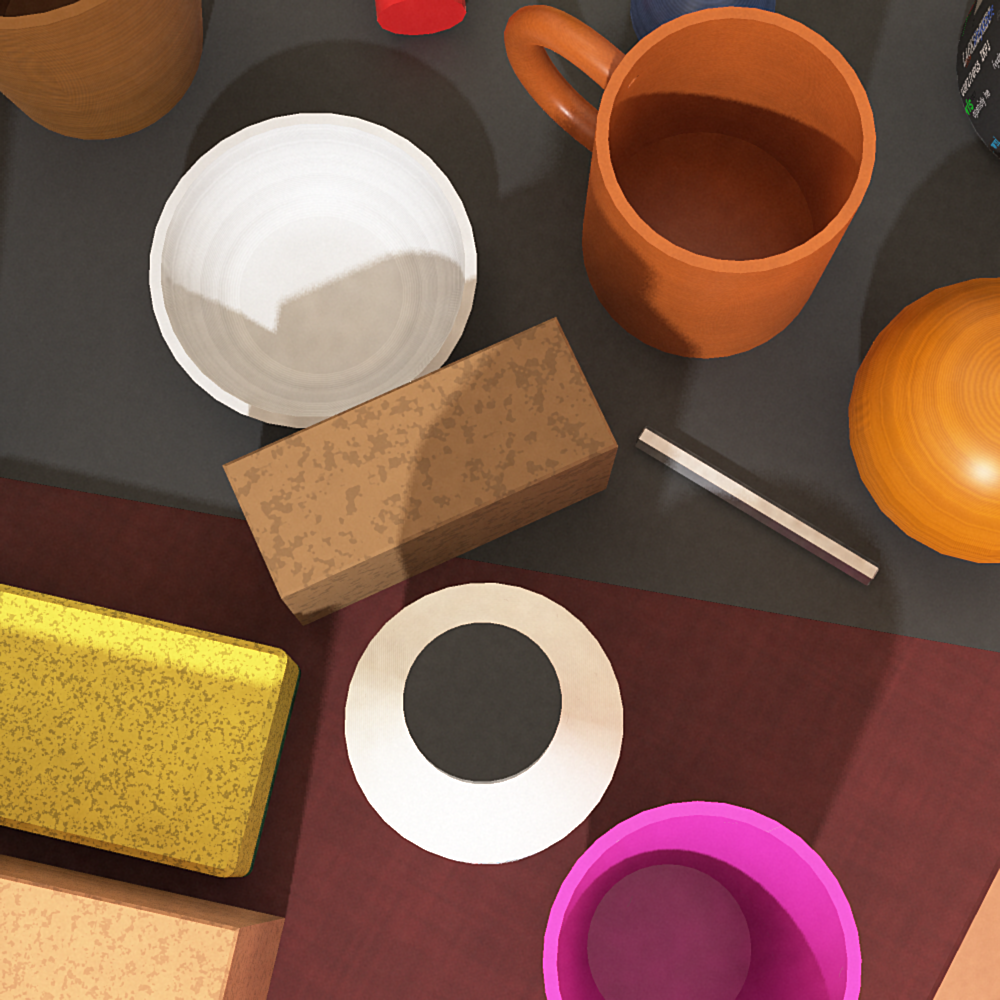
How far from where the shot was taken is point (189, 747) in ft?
1.644

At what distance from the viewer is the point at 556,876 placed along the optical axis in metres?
0.535

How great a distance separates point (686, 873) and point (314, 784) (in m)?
0.101

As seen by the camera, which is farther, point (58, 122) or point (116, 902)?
point (58, 122)

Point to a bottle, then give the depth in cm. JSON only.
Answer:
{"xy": [484, 722], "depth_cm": 37.9}

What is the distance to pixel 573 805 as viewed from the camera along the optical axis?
1.374 ft

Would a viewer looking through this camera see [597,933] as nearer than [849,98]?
No

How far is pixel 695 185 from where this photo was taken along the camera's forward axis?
22.24 inches

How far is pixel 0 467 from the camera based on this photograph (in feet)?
1.818

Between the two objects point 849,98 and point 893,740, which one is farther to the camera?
point 893,740

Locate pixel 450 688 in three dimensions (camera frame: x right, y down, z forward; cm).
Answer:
(-0.9, 3.5, 38.1)

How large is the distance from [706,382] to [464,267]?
0.076 metres

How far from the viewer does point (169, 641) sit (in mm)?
506

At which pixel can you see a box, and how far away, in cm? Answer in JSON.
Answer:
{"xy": [425, 472], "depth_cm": 49.5}

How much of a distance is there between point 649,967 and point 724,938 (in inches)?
0.83

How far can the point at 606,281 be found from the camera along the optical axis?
0.540 metres

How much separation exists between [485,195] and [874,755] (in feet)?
0.617

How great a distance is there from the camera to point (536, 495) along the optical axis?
51.3 centimetres

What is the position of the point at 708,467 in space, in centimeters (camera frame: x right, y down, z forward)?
(5.7, -0.9, 54.8)
